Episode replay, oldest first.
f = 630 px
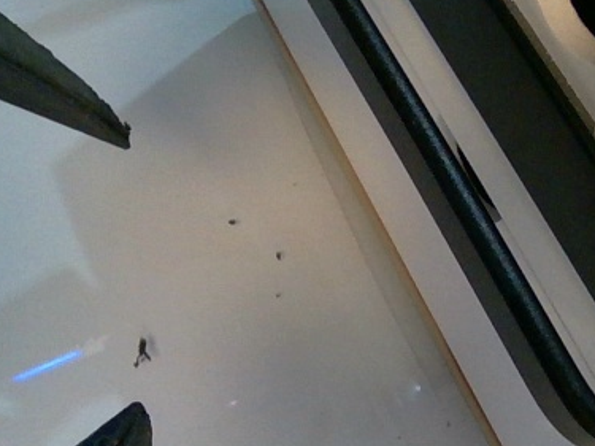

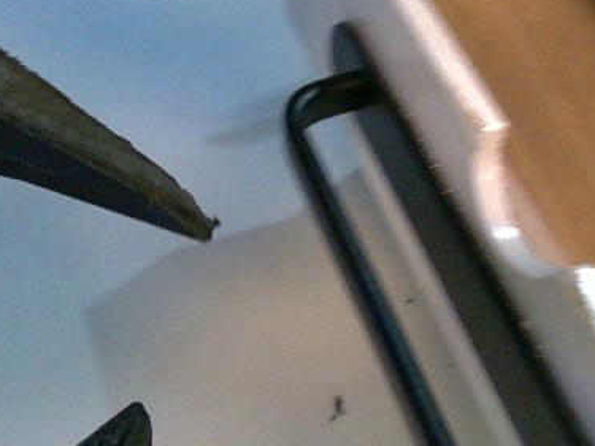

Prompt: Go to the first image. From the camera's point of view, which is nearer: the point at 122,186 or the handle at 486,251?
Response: the handle at 486,251

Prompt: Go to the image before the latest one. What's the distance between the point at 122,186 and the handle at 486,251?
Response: 22.5 cm

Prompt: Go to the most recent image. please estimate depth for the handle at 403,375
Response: 16.8 cm

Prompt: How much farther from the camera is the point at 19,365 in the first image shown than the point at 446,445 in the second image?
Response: 12.8 cm

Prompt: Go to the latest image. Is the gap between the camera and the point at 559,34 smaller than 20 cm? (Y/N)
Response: N

